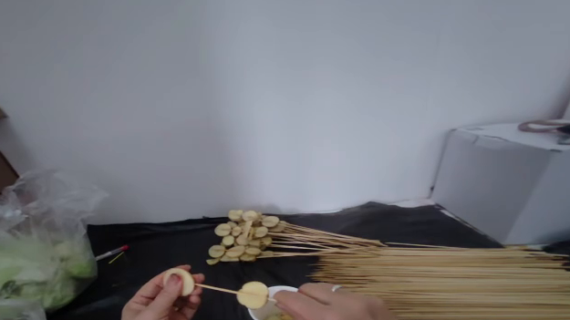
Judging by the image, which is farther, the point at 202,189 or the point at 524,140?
the point at 202,189

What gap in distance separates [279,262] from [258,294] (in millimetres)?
245

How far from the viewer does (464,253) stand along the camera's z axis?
0.482 m

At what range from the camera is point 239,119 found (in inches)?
27.06

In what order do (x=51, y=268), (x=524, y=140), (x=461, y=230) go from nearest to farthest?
(x=51, y=268), (x=524, y=140), (x=461, y=230)

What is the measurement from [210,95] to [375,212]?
0.510 meters

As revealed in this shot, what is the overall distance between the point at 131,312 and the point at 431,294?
0.390m

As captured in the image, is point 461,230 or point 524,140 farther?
point 461,230

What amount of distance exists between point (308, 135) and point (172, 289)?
21.17 inches

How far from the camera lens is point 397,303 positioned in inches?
14.50

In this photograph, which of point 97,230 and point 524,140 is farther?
point 97,230

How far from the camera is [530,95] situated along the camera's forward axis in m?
0.710

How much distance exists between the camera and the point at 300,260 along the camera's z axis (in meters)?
0.483

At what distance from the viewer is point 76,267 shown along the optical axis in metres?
0.393

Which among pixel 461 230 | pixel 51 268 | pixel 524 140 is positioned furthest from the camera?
pixel 461 230

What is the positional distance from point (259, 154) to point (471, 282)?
0.498 metres

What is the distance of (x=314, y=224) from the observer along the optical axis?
63.9cm

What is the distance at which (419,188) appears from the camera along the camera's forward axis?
74.9cm

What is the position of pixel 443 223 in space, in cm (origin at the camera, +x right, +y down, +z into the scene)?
(32.6, 17.8, 62.5)

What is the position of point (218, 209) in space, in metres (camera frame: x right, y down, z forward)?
(-0.162, 0.155, 0.673)

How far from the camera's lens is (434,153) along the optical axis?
0.732 m

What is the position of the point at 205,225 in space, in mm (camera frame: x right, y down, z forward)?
(-193, 205, 654)

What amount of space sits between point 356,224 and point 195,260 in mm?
356
